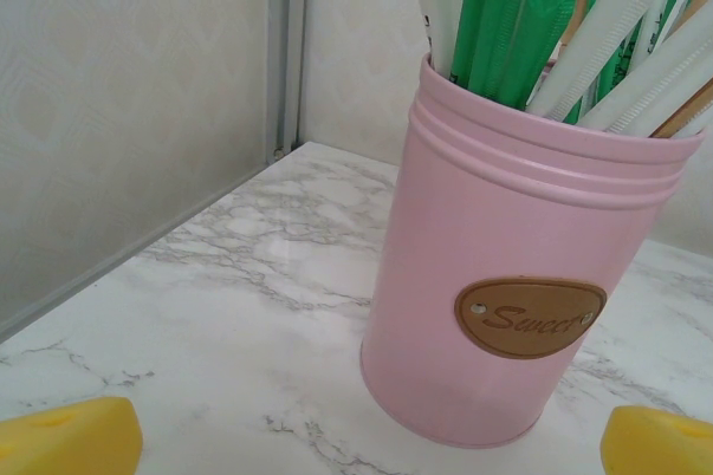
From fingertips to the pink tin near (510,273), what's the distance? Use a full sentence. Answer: The distance separating the pink tin from the fingertips is 0.089 metres.
